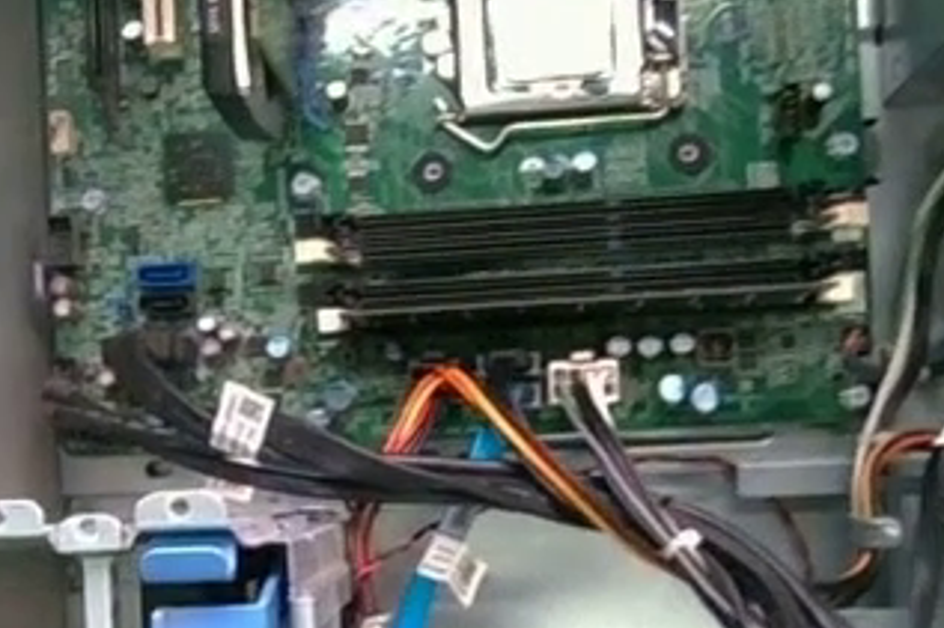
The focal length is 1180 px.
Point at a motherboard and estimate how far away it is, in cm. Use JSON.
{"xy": [454, 43], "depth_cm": 35.2}
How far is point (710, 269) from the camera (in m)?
0.336
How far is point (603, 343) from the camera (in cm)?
34.2
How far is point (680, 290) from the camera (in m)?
0.337
